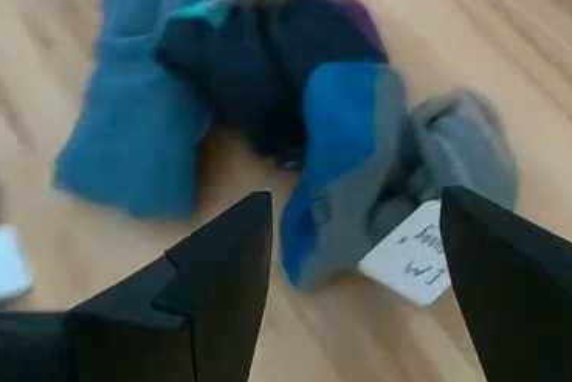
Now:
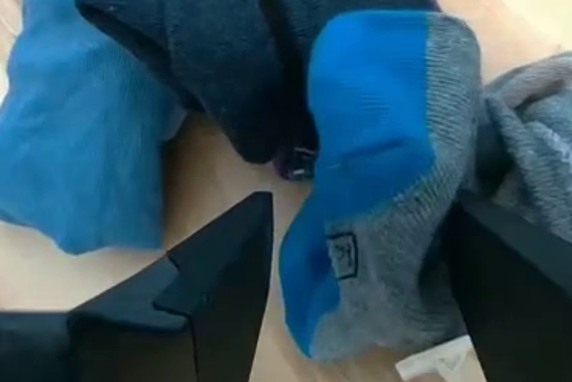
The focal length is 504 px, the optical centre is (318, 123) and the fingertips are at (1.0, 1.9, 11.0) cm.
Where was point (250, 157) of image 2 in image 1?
[258, 154]
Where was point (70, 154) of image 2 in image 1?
[133, 152]
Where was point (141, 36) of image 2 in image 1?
[193, 77]
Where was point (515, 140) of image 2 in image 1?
[423, 143]
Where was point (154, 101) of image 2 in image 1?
[191, 116]
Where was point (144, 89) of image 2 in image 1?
[185, 108]
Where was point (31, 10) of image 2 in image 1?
[104, 53]
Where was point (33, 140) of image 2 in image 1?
[107, 143]
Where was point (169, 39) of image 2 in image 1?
[211, 79]
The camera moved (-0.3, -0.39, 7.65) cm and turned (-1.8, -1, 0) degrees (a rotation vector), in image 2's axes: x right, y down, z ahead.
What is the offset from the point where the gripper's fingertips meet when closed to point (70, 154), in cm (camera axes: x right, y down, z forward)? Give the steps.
In image 1: (133, 152)
Lens distortion: small
Corrected for the turn = (133, 152) rotated by (1.8, 1, 0) degrees = (143, 136)
Shift in x = 143 − 70 = 73 px
Pixels from centre = 143 − 318 = -175 px
Depth = (focal length × move right − pixels from centre × move ahead) ÷ shift = (504 × (-0.3) − (-175) × 7.65) ÷ 73 = (-151.2 − (-1338.75)) ÷ 73 = 1187.55 ÷ 73 = 16.3 cm
Right of the camera = (x − centre x) × depth ÷ focal length = (70 − 318) × 16.3 ÷ 504 = -8.0 cm
Down from the camera = (y − centre y) × depth ÷ focal length = (154 − 123) × 16.3 ÷ 504 = 1.0 cm
Offset = (right, down, depth) − fingertips = (-8.0, 1.0, 16.3) − (1.0, 1.9, 11.0) = (-9.0, -0.9, 5.3) cm
Is that point where the fingertips would close? no
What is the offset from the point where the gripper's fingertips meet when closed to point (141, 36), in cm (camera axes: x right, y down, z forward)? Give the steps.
In image 1: (193, 77)
Lens distortion: small
Corrected for the turn = (193, 77) rotated by (1.8, 1, 0) degrees = (202, 61)
Shift in x = 202 − 141 = 61 px
Pixels from centre = 202 − 318 = -116 px
Depth = (focal length × move right − pixels from centre × move ahead) ÷ shift = (504 × (-0.3) − (-116) × 7.65) ÷ 61 = (-151.2 − (-887.4)) ÷ 61 = 736.2 ÷ 61 = 12.1 cm
Right of the camera = (x − centre x) × depth ÷ focal length = (141 − 318) × 12.1 ÷ 504 = -4.2 cm
Down from the camera = (y − centre y) × depth ÷ focal length = (36 − 123) × 12.1 ÷ 504 = -2.1 cm
Offset = (right, down, depth) − fingertips = (-4.2, -2.1, 12.1) − (1.0, 1.9, 11.0) = (-5.2, -4.0, 1.1) cm
Is that point where the fingertips would close? no
